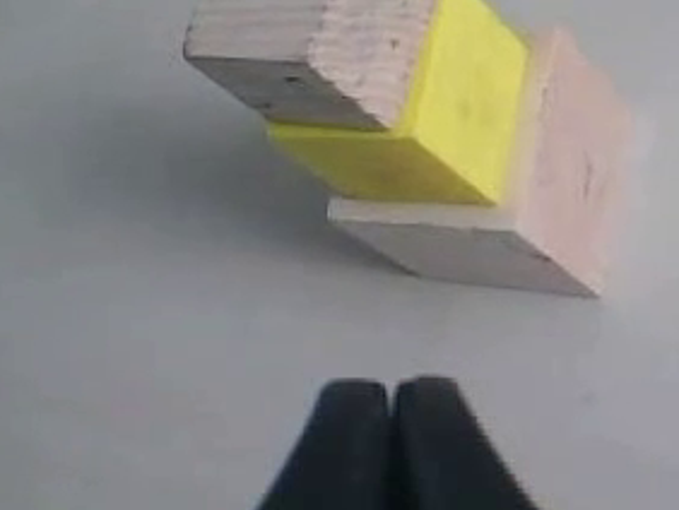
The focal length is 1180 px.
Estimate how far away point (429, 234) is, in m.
0.426
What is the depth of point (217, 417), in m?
0.527
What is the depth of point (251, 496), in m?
0.502
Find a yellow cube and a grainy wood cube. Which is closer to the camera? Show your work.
Yellow cube: pixel (446, 150), depth ≈ 37.1 cm
Grainy wood cube: pixel (314, 15), depth ≈ 32.8 cm
Depths: 32.8 < 37.1
Answer: grainy wood cube
